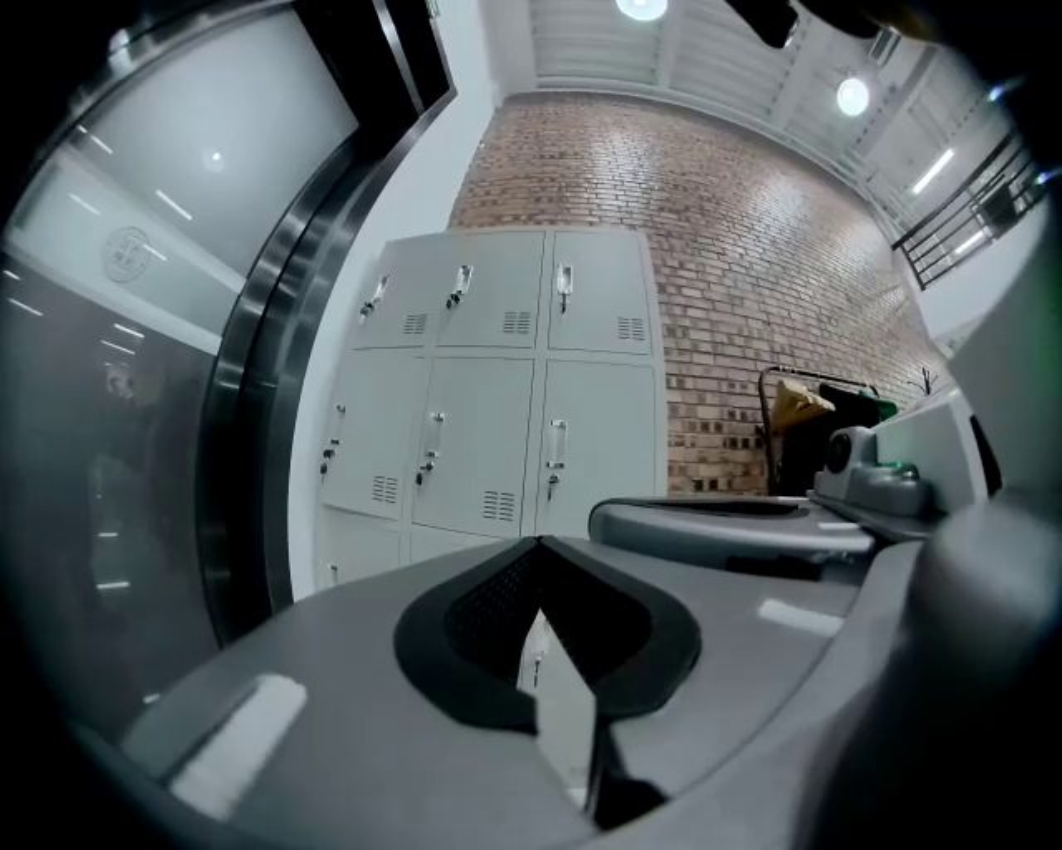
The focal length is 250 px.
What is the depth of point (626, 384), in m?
0.566
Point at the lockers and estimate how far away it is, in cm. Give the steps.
Pixel: (480, 399)
Endpoints: (465, 531), (483, 359)
Apparent span = sqrt((483 - 465)^2 + (531 - 359)^2) = 173 px
True span: about 41.0 cm
Depth = focal length * true span / apparent span = 250 * 41.0 / 173 = 59.2 cm
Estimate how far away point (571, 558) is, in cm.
8.5
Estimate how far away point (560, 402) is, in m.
0.569
